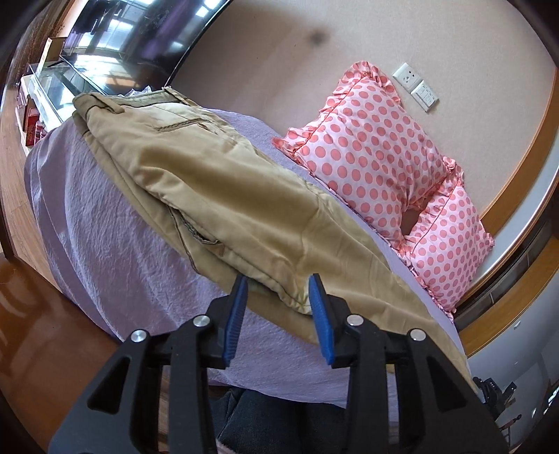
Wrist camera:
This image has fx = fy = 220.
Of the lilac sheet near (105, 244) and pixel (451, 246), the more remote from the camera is pixel (451, 246).
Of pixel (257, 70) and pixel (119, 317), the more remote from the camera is pixel (257, 70).
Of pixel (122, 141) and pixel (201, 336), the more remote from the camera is pixel (122, 141).
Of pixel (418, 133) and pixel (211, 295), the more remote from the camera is pixel (418, 133).
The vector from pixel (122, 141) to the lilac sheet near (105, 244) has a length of 9.5 cm.
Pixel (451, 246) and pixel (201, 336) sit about 77.5 cm from each other.
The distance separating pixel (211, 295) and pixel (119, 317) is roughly 15.2 cm.
